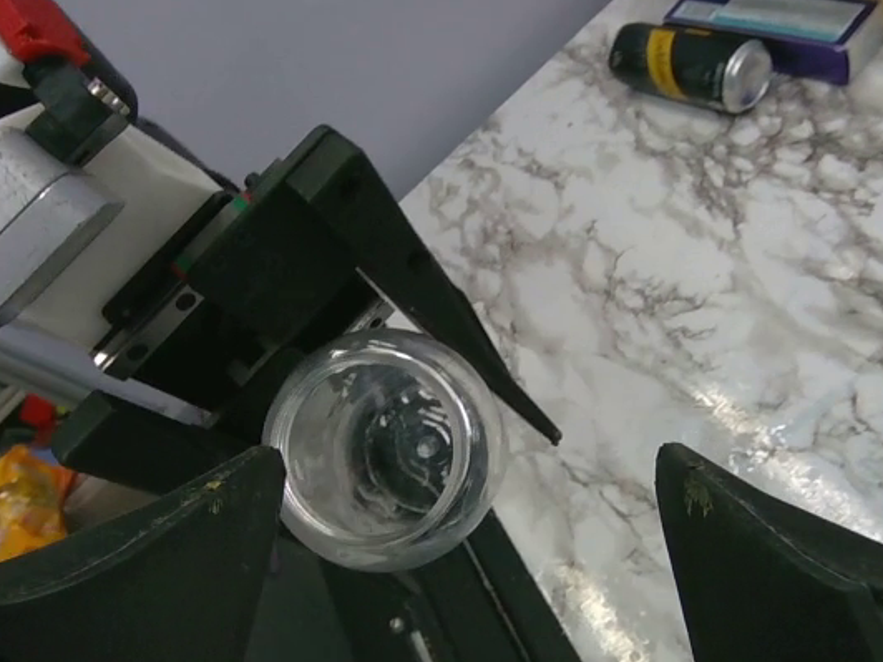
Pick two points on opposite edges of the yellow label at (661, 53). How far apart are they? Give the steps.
Real size ≈ 5.9 cm
Edges: (658, 29), (668, 96)
Apparent size = √((668 - 658)² + (96 - 29)²) = 68 px
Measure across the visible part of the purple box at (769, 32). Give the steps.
Real size ≈ 18.7 cm
Edges: (664, 19), (880, 46)
Apparent size = √((880 - 664)² + (46 - 19)²) = 218 px
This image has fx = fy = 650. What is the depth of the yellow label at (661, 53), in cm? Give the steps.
Depth = focal length × real size / apparent size = 650 × 5.9 / 68 = 56.4 cm
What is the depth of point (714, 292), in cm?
49.6
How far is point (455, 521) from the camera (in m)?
0.18
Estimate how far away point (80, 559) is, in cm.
8.3
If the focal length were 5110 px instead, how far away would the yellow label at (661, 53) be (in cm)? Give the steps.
Depth = focal length × real size / apparent size = 5110 × 5.9 / 68 = 443.4 cm
